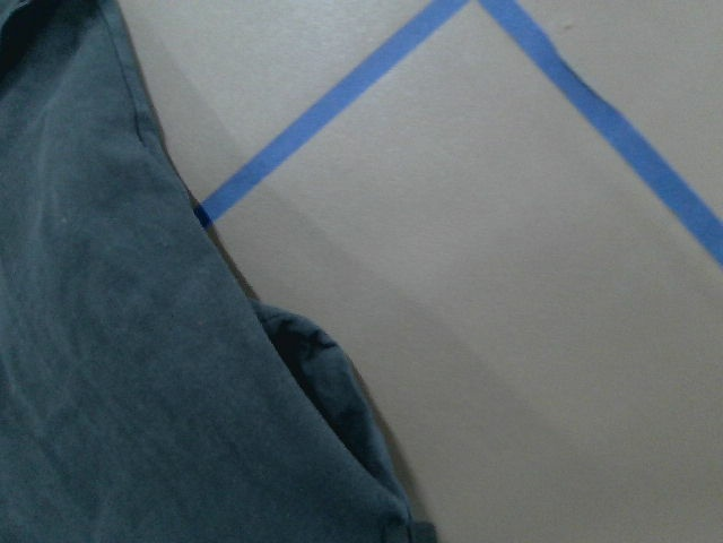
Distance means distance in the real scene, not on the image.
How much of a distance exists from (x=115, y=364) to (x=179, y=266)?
0.045 m

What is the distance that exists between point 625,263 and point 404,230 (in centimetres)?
7.8

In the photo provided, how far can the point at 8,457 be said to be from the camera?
0.221 meters

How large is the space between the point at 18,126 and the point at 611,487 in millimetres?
281

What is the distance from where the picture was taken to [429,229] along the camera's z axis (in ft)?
0.641

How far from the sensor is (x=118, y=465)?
20.3cm

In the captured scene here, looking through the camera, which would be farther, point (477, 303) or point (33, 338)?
point (33, 338)

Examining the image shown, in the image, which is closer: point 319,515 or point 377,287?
point 319,515

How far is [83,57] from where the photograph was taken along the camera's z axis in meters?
0.228

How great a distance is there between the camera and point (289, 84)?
8.31 inches

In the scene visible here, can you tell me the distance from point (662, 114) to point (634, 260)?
5.2cm

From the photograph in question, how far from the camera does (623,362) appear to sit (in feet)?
0.587

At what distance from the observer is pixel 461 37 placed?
198 mm

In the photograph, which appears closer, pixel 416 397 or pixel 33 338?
pixel 416 397

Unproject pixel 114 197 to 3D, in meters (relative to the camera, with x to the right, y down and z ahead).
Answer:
(-0.099, -0.029, 0.209)

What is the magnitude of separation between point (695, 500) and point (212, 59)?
0.243 metres

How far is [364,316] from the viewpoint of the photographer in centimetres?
19.8

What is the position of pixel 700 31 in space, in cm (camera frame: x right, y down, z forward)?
(11.8, -8.3, 18.1)

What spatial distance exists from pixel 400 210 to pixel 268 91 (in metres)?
0.074

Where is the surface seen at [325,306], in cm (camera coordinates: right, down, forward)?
(-1.4, 1.4, 20.2)

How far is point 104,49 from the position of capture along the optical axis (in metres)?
0.227
